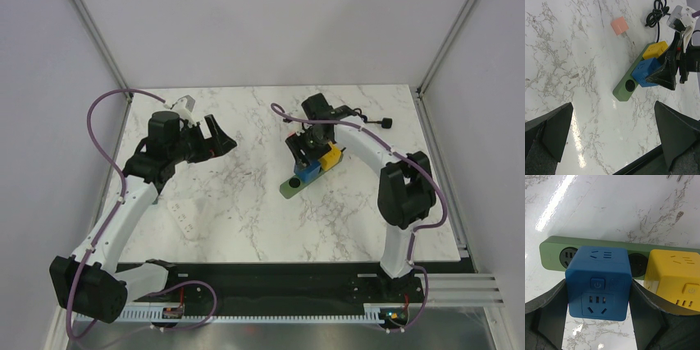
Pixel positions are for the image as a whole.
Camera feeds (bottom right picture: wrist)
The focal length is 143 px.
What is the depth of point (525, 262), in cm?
25.2
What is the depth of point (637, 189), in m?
0.18
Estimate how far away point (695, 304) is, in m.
0.14
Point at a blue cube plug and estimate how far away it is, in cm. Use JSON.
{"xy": [599, 282], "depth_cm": 12.7}
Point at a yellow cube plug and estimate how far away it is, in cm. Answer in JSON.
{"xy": [682, 280], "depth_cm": 13.0}
